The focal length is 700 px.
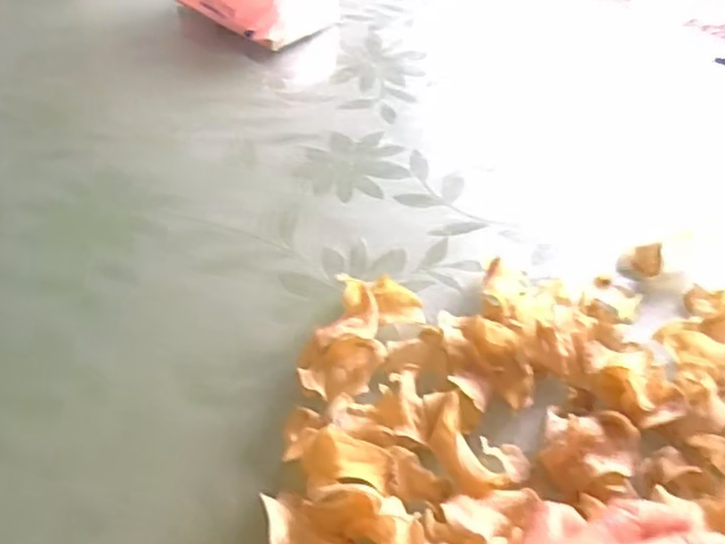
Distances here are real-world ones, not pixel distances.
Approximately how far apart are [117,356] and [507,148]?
32.7 centimetres

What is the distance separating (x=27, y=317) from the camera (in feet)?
1.373

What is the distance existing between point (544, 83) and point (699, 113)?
0.132 metres

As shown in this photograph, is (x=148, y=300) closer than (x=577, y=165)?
Yes

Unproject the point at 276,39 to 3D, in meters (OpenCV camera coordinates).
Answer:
(-0.080, -0.215, 0.645)

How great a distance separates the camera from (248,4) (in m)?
0.654

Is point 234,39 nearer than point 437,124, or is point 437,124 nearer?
point 437,124

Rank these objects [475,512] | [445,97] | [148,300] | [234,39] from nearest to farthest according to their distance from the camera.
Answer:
[475,512], [148,300], [445,97], [234,39]

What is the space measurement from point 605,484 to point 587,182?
0.261m

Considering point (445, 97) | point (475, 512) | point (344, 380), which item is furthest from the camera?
point (445, 97)

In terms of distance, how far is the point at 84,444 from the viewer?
360mm

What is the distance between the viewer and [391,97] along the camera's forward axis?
1.968 feet

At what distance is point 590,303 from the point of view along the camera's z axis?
41.9 cm

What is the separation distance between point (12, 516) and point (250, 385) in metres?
0.132

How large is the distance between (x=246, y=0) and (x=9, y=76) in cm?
22.0

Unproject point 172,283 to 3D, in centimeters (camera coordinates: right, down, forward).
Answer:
(-11.9, 0.7, 43.7)

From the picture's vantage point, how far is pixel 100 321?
1.361 ft

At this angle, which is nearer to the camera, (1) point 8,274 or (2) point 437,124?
(1) point 8,274

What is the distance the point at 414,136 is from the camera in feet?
1.830

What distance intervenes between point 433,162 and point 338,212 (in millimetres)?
93

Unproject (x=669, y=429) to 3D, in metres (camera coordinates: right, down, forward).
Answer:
(0.161, 0.083, 0.366)

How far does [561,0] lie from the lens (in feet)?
2.432

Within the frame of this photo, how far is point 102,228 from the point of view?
0.466m
